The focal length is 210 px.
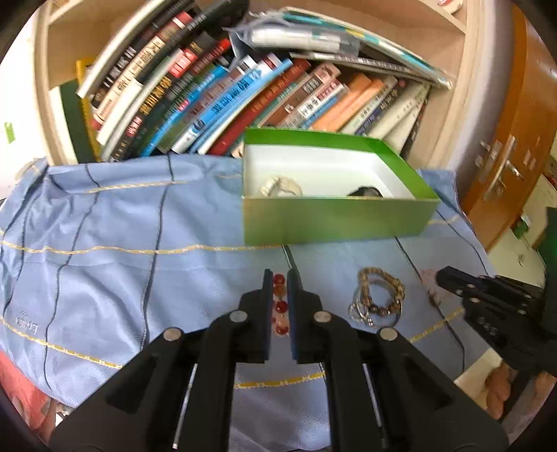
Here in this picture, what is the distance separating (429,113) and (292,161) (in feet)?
1.12

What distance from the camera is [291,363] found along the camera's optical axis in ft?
0.53

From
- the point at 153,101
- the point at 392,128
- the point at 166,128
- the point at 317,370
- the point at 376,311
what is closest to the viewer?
the point at 317,370

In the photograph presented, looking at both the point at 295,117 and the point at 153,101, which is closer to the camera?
the point at 153,101

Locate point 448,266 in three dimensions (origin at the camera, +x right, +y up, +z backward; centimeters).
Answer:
(18.4, -5.0, -17.5)

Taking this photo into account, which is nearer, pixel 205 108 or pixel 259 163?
pixel 205 108

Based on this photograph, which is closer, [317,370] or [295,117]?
[317,370]

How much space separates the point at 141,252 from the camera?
0.23 m

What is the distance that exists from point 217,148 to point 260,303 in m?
0.34

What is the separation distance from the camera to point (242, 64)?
0.899 ft

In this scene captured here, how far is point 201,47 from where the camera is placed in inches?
7.69

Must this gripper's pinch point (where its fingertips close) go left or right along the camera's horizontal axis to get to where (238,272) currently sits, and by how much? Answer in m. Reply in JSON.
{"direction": "left", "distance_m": 0.043}

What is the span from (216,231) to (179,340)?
0.21 metres

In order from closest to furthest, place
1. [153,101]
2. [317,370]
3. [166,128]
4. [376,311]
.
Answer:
[317,370], [376,311], [153,101], [166,128]

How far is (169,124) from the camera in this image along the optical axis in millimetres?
296

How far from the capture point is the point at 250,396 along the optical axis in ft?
0.44

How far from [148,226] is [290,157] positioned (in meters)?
0.28

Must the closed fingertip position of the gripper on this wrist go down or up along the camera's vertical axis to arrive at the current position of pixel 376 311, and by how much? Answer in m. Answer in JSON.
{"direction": "down", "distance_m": 0.062}

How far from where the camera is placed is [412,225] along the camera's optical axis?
0.890 feet

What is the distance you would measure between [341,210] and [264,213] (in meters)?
0.09

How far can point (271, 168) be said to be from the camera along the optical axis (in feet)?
1.28

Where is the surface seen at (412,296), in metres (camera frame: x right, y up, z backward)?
(0.165, -0.093, -0.217)

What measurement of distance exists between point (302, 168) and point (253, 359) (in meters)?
0.37

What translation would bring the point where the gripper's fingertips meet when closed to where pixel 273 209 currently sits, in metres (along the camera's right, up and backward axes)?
(-0.005, 0.047, -0.088)

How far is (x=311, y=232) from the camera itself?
0.25 metres

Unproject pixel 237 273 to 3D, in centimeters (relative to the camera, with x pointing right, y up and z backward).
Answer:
(-4.5, -5.7, -22.5)

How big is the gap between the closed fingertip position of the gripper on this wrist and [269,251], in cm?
12.1
